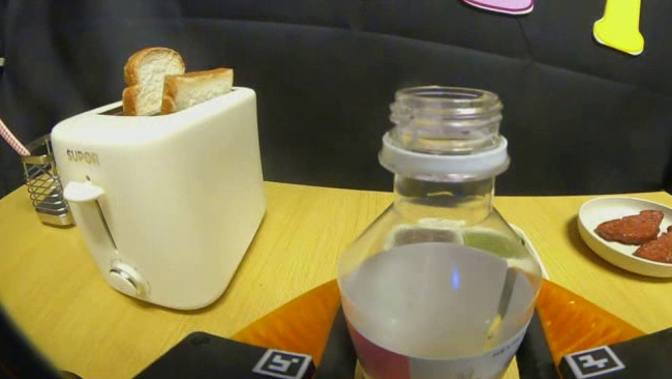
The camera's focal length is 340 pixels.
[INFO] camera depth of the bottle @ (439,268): 85 mm
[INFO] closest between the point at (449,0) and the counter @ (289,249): the counter @ (289,249)
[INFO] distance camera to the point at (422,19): 442 mm
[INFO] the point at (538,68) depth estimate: 465 mm
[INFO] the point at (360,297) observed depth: 96 mm
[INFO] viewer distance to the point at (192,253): 219 mm
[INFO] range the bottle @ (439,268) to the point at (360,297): 26 mm
